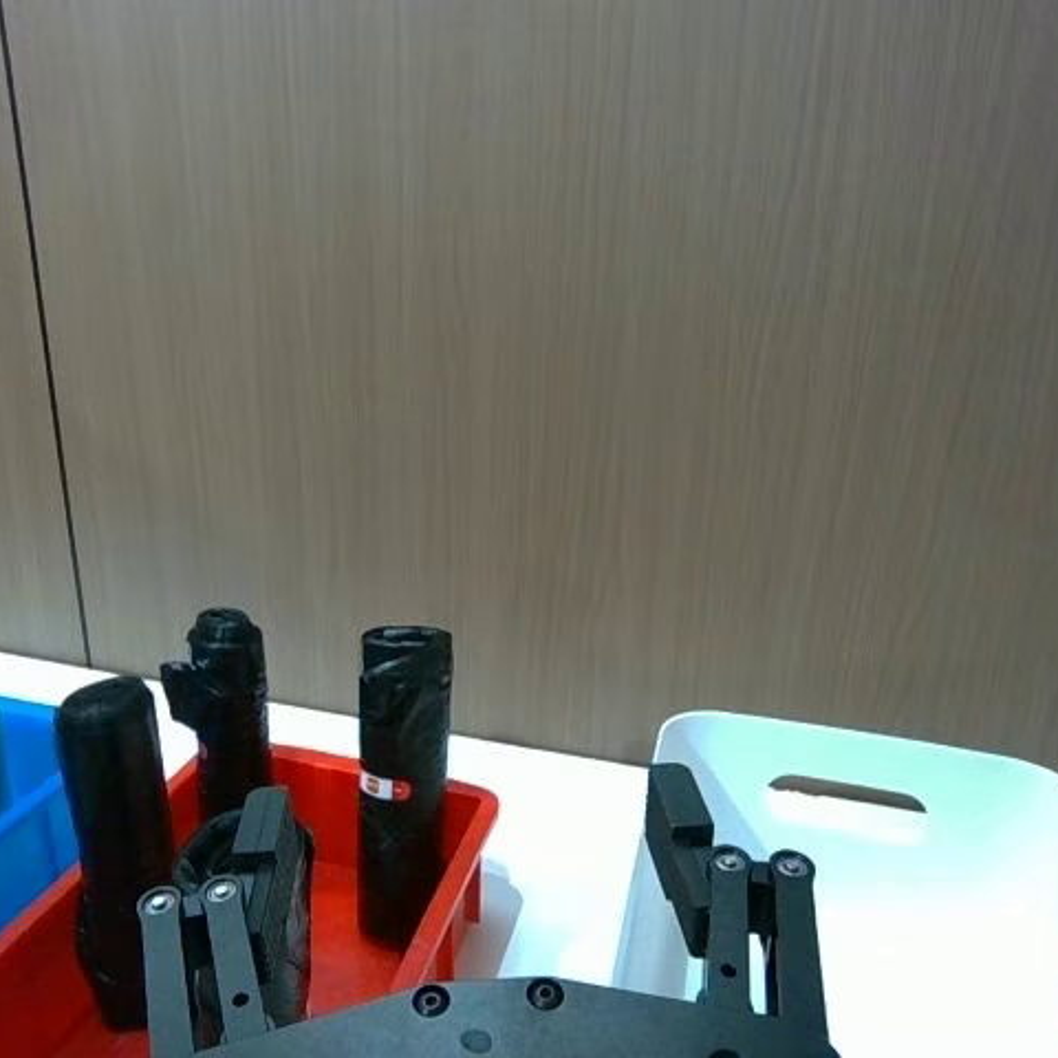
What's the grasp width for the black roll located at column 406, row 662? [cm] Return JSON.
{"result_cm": 4.1}
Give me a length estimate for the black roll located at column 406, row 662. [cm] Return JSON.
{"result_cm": 16.5}
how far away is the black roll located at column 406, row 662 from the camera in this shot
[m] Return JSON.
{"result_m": 0.418}
